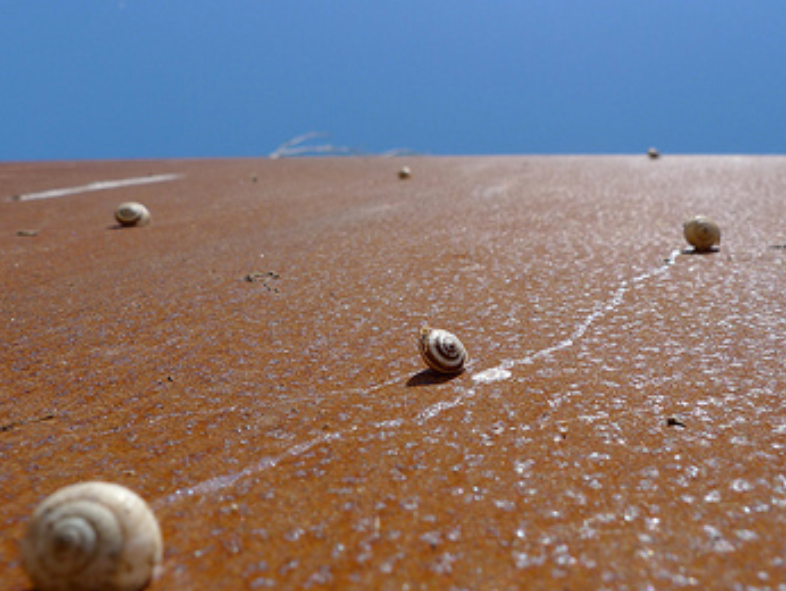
Query: I'd like the distance from the camera to the small snail shell at (92, 544).
[a] 3.4 inches [b] 6.9 inches
Result: [a] 3.4 inches
